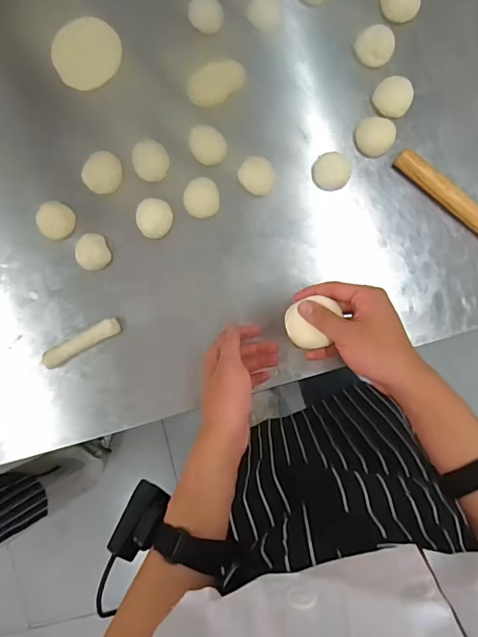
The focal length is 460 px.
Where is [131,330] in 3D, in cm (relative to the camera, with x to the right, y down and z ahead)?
(-15.2, 1.7, 64.5)

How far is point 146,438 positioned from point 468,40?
1.334m

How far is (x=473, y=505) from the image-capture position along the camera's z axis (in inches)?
15.62

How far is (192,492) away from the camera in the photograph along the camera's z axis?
414 mm

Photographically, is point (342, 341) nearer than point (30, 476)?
Yes

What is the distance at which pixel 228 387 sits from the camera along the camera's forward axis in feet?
1.502

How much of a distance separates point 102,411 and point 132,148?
0.379 m

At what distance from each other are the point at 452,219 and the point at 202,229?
13.52 inches

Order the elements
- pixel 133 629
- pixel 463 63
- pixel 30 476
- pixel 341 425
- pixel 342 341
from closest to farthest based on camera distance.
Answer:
pixel 133 629 → pixel 342 341 → pixel 463 63 → pixel 341 425 → pixel 30 476

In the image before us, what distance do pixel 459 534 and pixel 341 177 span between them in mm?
449

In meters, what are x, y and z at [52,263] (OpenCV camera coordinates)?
(-0.269, -0.079, 0.657)

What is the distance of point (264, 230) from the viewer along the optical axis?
2.115 ft

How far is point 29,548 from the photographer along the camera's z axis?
155.8cm

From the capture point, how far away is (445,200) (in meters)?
0.612

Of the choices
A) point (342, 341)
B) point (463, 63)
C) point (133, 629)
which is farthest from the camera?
point (463, 63)

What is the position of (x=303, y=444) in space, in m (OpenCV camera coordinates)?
(0.103, 0.199, 0.725)

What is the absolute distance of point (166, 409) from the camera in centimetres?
67.3

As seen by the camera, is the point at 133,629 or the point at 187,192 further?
the point at 187,192

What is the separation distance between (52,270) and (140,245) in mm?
137

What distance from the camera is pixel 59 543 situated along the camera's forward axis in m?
1.623

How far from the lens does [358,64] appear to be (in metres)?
0.616

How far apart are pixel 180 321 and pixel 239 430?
0.241 m

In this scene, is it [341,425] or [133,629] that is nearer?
[133,629]
